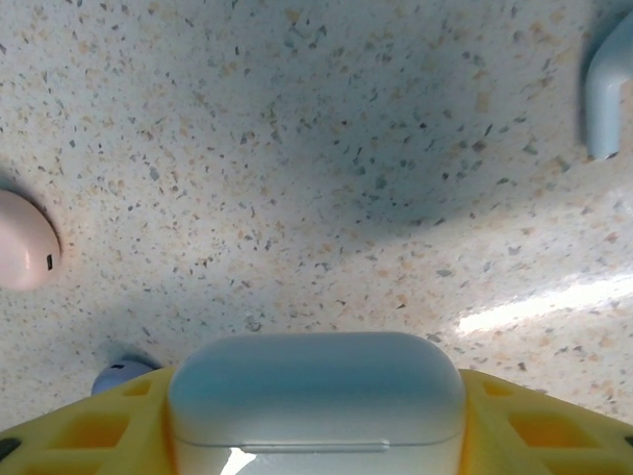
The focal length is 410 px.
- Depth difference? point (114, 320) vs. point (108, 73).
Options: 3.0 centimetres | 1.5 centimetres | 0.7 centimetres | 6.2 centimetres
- 6.2 centimetres
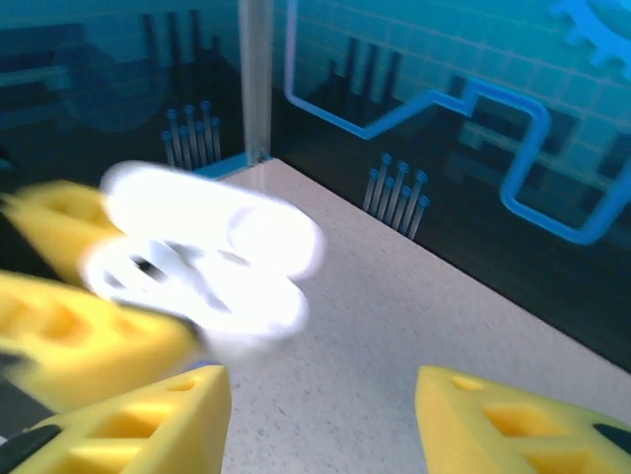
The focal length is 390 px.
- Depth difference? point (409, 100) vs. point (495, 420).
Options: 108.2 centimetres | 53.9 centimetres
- 53.9 centimetres
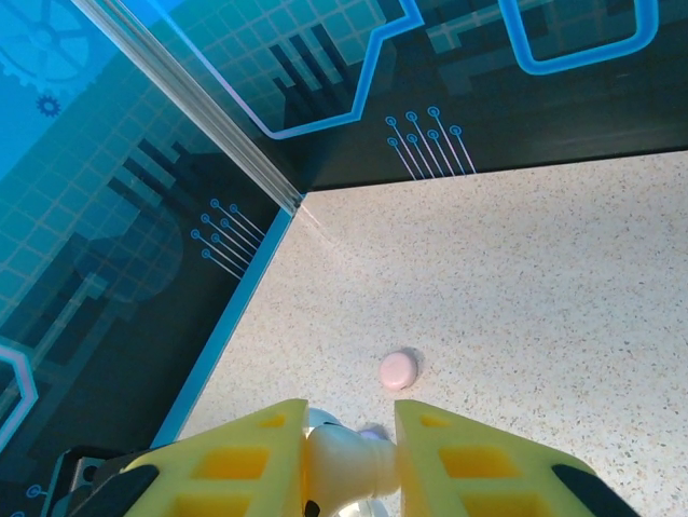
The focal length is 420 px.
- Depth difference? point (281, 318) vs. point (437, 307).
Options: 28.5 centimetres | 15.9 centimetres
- 15.9 centimetres
